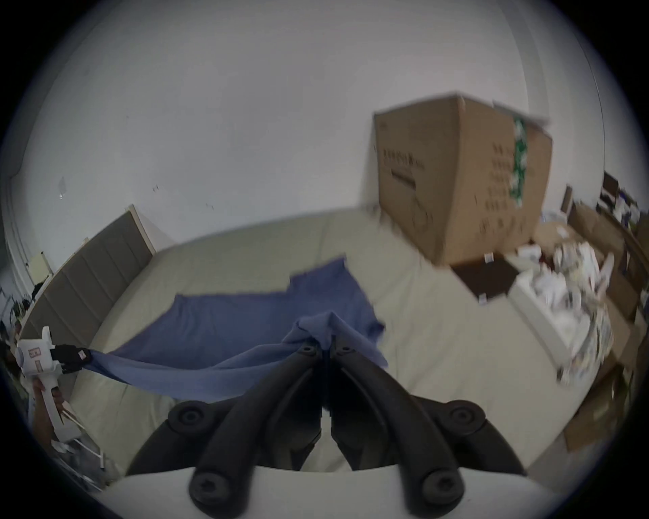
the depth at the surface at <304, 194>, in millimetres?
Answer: The camera is 954mm from the surface at <304, 194>.
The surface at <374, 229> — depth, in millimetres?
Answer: Looks like 755mm.
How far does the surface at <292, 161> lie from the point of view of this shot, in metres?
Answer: Looks like 0.85m.
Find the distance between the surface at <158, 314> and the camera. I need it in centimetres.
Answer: Looks like 49cm.
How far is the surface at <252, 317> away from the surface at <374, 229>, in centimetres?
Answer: Roughly 56cm in a straight line.
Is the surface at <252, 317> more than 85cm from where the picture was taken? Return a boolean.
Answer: False
